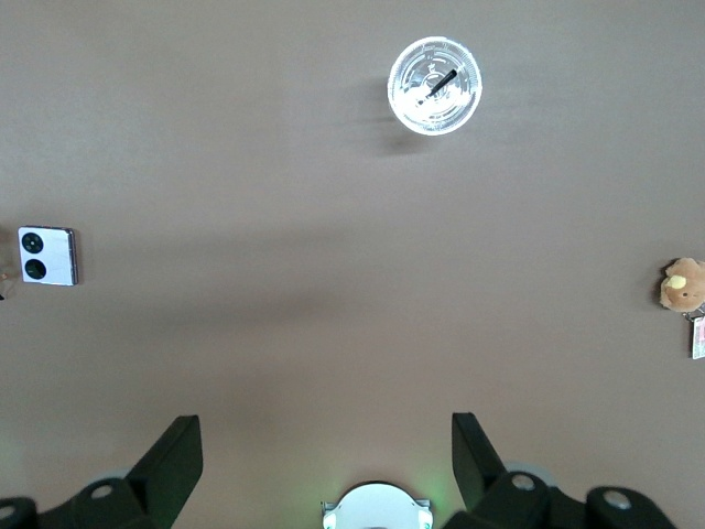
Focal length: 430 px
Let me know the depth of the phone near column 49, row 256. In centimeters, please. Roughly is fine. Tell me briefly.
Close to 62 cm.
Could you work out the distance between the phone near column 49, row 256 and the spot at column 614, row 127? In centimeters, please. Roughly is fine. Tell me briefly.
The distance is about 83 cm.
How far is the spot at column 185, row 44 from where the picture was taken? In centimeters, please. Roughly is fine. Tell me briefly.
Around 57 cm.
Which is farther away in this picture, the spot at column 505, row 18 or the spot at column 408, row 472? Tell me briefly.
The spot at column 408, row 472 sits farther back.
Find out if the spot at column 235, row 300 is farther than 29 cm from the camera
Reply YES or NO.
YES
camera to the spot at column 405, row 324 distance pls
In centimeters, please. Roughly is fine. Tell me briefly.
65 cm from the camera.
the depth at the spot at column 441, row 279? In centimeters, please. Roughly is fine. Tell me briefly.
The spot at column 441, row 279 sits about 63 cm away.
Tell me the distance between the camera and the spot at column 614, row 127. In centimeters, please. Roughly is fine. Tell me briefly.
Approximately 58 cm.
